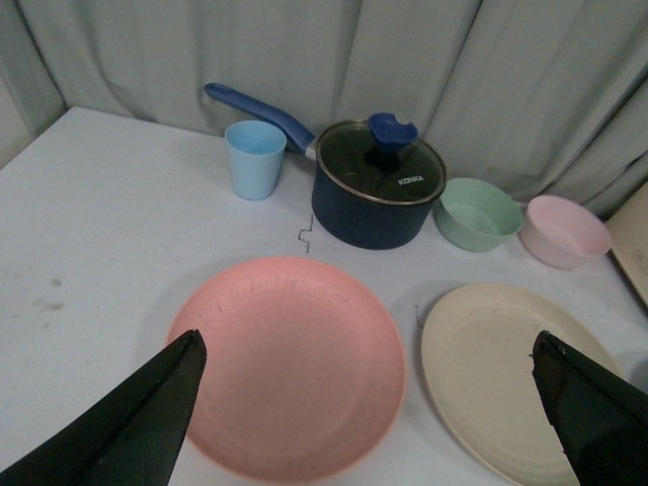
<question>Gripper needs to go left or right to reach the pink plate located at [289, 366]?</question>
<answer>left</answer>
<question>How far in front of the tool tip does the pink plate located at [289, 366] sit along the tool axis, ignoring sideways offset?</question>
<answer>8.1 inches</answer>
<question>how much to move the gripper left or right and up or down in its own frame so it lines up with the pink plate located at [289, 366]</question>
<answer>left by 1.7 inches, down by 8.9 inches</answer>
